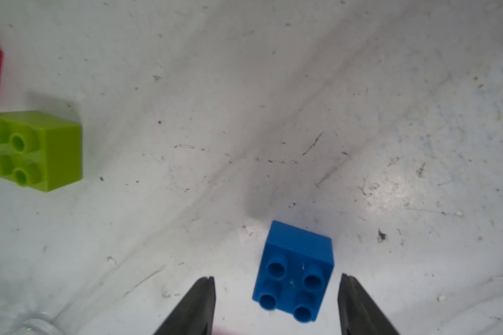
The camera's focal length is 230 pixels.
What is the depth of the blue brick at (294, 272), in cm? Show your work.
Actual size ≈ 3.1 cm
Endpoints: (260, 262), (327, 283)
Size in the image = √((327 - 260)² + (283 - 262)²) = 70 px
Depth = focal length · actual size / size in the image = 230 · 3.1 / 70 = 10.2 cm
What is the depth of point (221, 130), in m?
0.115
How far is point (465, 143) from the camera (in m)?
0.098
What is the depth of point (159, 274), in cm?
14.3
